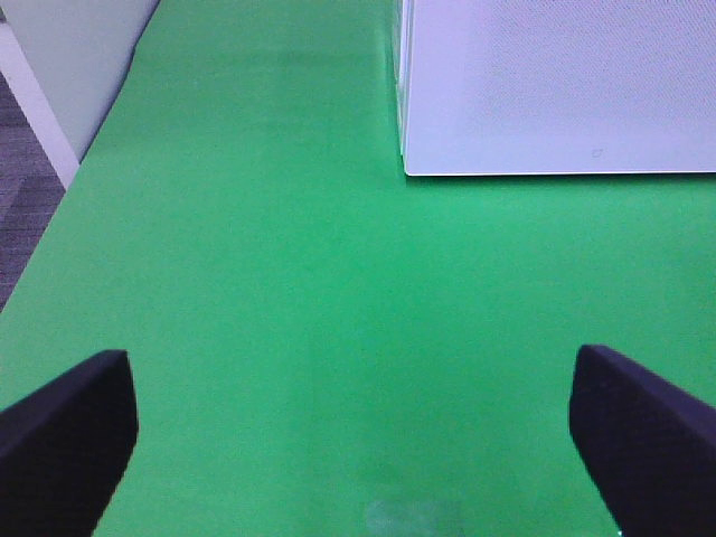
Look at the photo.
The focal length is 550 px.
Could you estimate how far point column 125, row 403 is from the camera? Point column 125, row 403 sits about 11.5 cm away.
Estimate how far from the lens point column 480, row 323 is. It's about 43.3 cm away.
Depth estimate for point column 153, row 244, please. Roughly 50.9 cm.
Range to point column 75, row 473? Around 9.7 cm.
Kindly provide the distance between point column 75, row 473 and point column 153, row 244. Just about 43.6 cm.
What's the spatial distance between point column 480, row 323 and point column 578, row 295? My estimate is 8.5 cm.
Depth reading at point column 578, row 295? The depth is 44.6 cm.
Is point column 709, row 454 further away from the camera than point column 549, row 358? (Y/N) N.
